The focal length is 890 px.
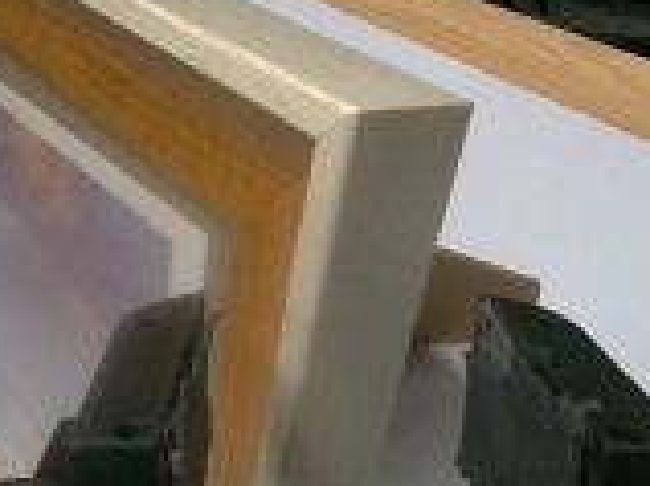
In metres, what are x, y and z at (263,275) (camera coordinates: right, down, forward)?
(-0.007, 0.004, 0.098)

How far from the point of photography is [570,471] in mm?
75

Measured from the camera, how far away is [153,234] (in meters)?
0.134

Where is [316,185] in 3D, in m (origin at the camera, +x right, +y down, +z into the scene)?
(-0.001, -0.005, 0.087)

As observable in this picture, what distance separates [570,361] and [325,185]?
2.9cm

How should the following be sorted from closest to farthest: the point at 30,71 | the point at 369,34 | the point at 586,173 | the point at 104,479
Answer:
the point at 104,479 → the point at 30,71 → the point at 586,173 → the point at 369,34

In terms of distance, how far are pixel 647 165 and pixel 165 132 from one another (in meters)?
0.320

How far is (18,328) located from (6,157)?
0.139 ft

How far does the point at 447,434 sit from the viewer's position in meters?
0.299

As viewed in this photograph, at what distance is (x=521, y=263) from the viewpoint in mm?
360

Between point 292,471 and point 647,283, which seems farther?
point 647,283

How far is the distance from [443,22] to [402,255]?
1.631 ft

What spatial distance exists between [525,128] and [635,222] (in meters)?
0.083

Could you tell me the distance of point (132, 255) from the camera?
14.7 cm

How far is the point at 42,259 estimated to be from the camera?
18.6 cm

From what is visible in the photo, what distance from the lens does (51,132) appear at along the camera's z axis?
170 millimetres

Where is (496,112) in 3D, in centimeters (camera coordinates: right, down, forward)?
(8.2, -6.2, 44.7)

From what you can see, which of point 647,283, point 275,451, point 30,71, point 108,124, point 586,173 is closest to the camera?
point 275,451

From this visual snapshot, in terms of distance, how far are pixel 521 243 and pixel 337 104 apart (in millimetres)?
296

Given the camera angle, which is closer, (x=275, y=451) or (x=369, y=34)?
(x=275, y=451)

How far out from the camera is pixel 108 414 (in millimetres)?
69

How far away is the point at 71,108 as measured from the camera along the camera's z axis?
159 mm

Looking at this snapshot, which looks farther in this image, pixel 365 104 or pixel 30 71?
pixel 30 71
